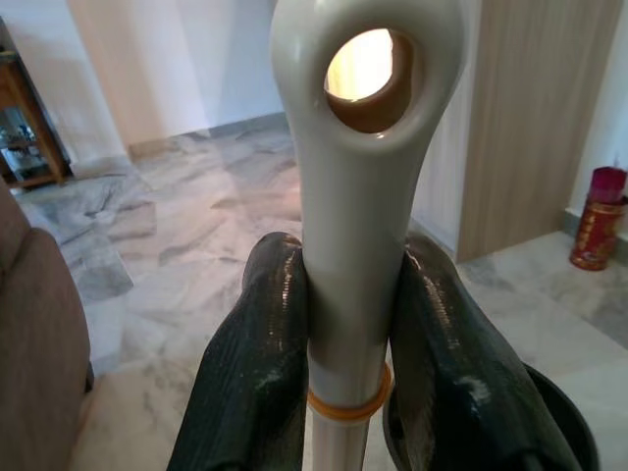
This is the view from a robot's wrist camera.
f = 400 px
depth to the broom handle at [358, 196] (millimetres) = 66
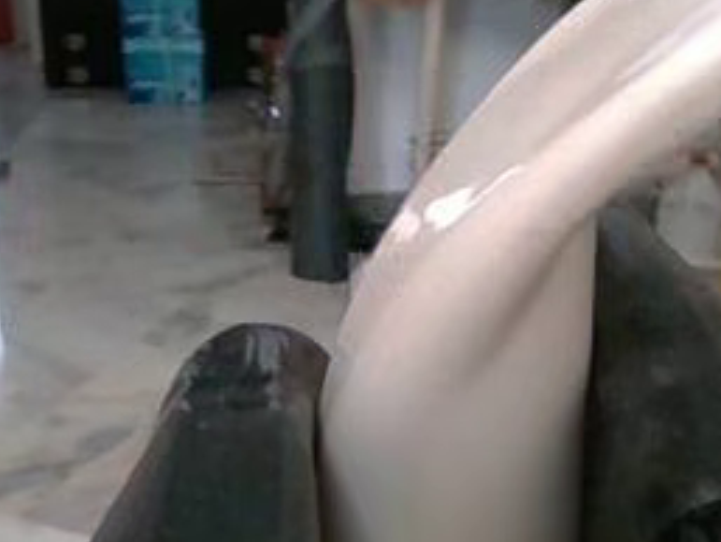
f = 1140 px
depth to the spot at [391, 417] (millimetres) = 72
